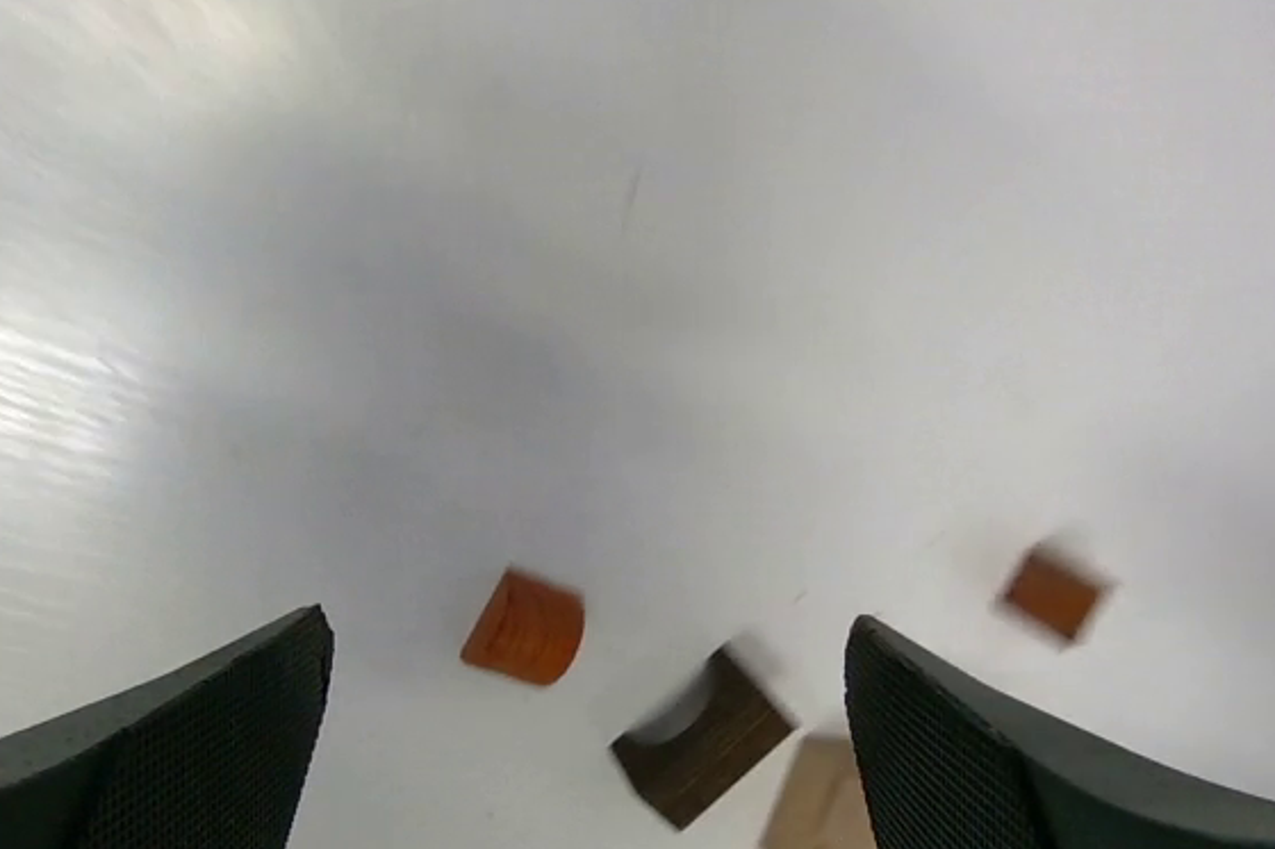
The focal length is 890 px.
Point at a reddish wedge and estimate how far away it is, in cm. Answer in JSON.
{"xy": [1055, 592], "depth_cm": 36.5}
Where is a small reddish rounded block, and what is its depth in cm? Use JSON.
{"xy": [524, 627], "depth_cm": 29.3}
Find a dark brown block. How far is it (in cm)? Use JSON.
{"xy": [704, 734], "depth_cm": 31.9}
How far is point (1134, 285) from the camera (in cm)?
35.1
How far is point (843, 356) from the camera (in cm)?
31.5
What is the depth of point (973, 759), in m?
0.09
